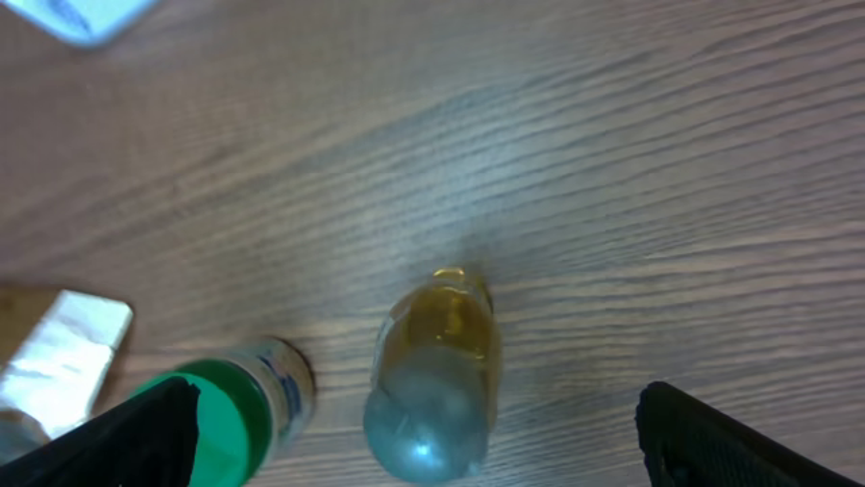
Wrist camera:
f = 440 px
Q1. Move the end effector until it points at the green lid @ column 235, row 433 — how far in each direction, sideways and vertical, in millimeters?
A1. left by 86 millimeters, down by 86 millimeters

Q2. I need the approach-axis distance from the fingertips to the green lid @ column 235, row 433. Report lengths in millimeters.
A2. 68 millimeters

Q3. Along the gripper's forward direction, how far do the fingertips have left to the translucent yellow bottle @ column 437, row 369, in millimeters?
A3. 14 millimeters

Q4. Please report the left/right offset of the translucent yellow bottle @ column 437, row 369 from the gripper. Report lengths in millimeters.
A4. right by 2 millimeters

